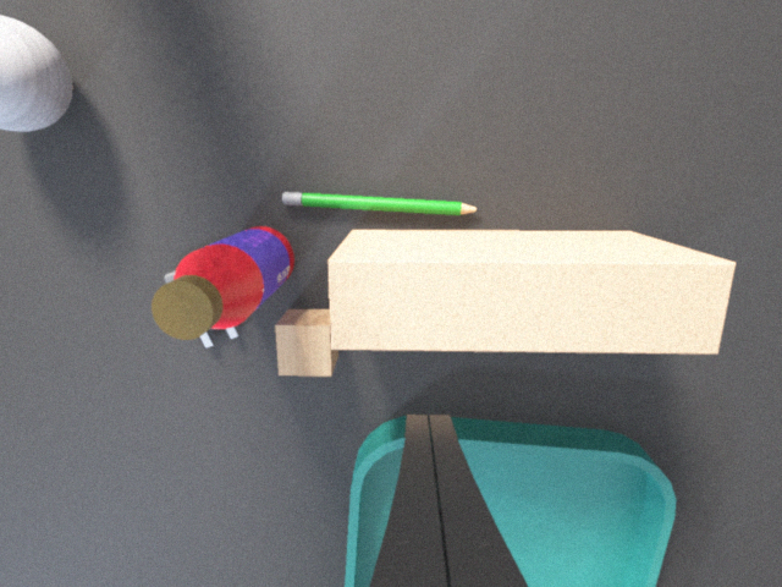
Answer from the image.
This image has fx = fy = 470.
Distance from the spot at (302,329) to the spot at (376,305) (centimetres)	10.4
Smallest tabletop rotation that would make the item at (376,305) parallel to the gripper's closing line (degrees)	0
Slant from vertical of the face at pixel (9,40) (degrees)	39
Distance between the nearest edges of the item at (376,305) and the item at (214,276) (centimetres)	4.5
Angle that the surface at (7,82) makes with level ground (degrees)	38
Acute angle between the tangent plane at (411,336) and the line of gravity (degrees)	90
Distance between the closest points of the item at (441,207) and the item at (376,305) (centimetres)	1.2
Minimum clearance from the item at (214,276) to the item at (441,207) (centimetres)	2.1
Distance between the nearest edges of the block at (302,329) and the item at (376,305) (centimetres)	1.9
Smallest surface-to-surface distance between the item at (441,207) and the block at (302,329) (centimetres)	7.9
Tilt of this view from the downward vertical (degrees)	15
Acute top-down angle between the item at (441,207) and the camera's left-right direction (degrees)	3
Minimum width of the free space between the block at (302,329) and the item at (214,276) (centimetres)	2.0
